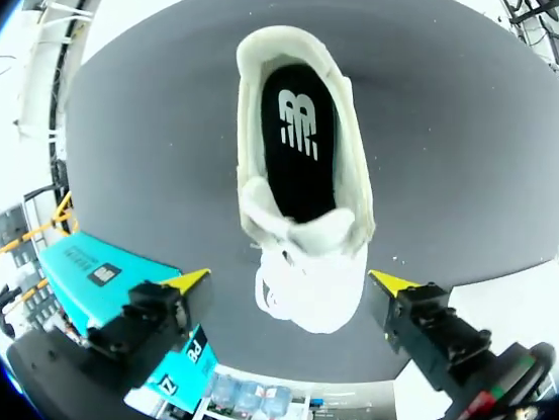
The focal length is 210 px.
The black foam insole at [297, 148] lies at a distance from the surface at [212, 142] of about 107 millimeters.
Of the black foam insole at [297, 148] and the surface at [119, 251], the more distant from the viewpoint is the surface at [119, 251].
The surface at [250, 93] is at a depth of 116 millimeters.
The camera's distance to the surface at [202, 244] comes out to 270 millimeters.
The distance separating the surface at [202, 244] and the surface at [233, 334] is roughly 187 millimeters.
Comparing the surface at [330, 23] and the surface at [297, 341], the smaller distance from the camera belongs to the surface at [330, 23].
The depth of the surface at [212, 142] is 221 millimeters.
